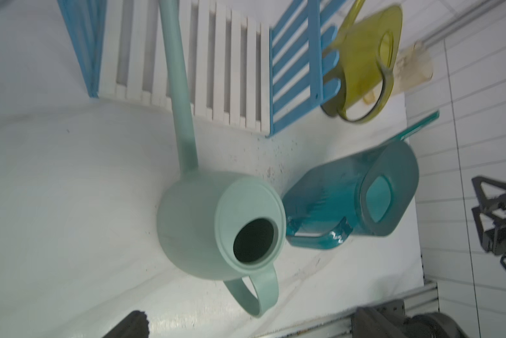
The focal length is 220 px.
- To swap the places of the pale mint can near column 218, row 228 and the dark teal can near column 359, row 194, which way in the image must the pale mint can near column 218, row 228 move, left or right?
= right
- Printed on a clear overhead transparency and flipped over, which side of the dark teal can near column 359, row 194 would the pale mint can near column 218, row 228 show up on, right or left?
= right
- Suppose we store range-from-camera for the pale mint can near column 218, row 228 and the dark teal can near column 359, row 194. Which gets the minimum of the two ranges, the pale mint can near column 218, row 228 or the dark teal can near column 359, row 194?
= the pale mint can
